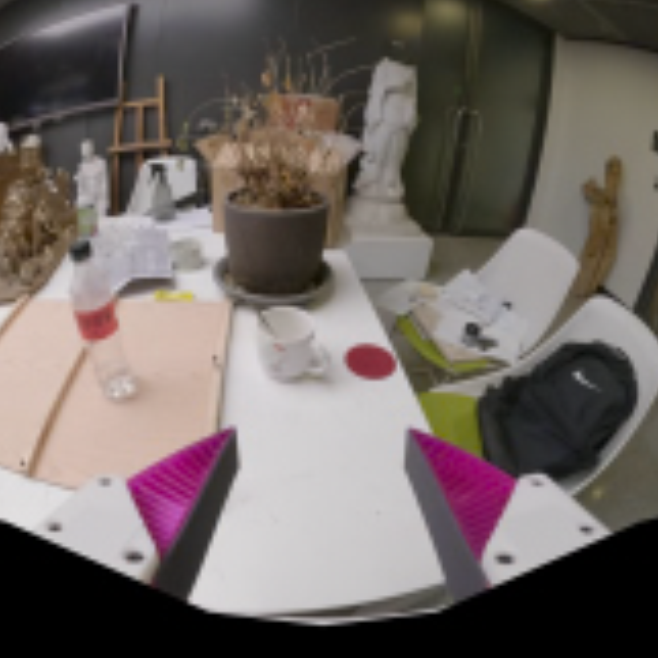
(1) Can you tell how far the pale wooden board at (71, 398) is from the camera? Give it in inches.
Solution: about 17.7 inches
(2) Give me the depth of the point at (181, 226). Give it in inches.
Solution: about 42.3 inches
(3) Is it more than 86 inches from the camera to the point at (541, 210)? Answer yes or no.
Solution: yes
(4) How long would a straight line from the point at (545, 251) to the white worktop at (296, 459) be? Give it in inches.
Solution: about 46.3 inches
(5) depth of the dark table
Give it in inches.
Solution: not in the image
